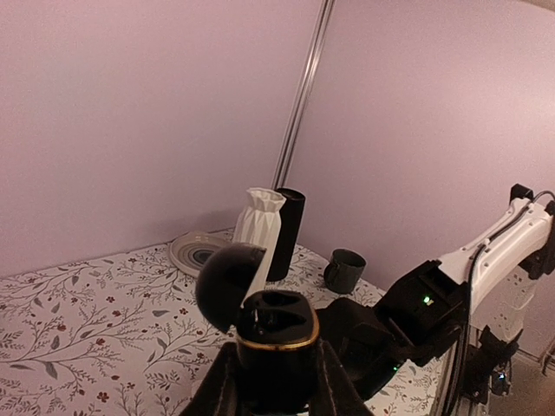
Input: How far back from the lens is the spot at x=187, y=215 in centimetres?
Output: about 75.8 cm
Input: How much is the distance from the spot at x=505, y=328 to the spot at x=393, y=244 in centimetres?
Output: about 42.7 cm
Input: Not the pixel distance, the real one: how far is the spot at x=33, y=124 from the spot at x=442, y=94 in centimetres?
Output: about 92.5 cm
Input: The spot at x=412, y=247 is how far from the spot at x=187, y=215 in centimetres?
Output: about 62.5 cm
